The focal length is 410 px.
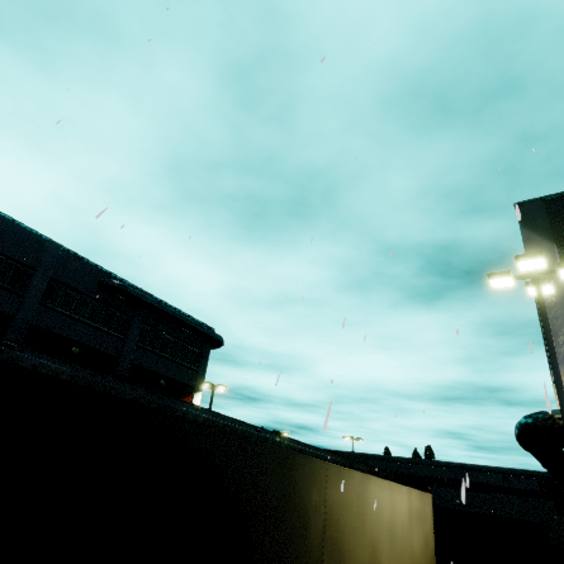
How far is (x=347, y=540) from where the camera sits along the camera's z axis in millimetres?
9803

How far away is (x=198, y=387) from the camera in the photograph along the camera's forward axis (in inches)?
1372

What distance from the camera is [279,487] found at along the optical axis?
7.97 m

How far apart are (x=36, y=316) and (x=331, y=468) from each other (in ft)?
72.7

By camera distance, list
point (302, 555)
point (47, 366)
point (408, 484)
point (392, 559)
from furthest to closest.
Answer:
point (408, 484) → point (392, 559) → point (302, 555) → point (47, 366)

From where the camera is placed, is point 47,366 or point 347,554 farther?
point 347,554

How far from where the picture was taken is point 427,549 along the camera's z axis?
13.9 metres

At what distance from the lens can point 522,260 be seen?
41.2 feet

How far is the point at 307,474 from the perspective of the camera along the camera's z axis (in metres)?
8.83

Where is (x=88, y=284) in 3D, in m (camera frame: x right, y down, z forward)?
(-13.92, 0.18, 27.50)

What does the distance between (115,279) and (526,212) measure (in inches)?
1008

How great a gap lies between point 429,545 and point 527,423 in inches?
197

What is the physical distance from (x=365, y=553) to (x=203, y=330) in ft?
85.5

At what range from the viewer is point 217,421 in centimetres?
680

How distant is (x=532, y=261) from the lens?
41.2 ft

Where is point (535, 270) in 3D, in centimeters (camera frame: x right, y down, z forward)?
(740, -39, 1304)

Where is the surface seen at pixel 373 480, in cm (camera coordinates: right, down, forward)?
(231, 524, 1144)

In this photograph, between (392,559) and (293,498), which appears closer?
(293,498)

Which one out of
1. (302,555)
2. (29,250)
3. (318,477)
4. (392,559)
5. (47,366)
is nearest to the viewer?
(47,366)

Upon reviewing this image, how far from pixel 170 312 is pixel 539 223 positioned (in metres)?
24.6

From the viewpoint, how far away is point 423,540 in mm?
13775

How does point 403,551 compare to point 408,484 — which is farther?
point 408,484

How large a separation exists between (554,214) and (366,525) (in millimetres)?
14066
